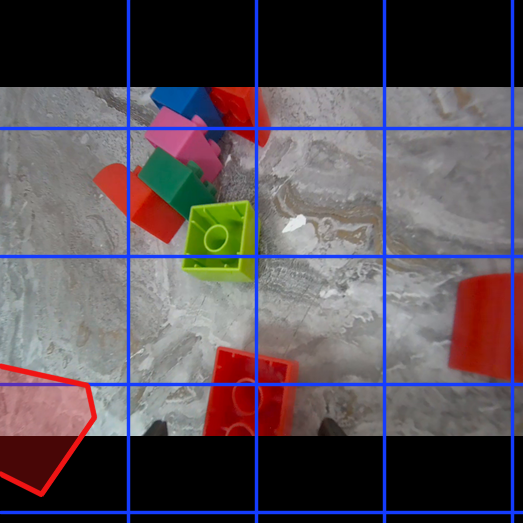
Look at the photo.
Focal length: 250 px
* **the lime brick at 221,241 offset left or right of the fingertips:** 1.3 centimeters to the left
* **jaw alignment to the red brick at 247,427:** 0.0 centimeters to the right and 0.3 centimeters up
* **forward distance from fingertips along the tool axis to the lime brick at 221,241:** 5.9 centimeters
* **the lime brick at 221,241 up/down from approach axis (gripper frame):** 5.5 centimeters up
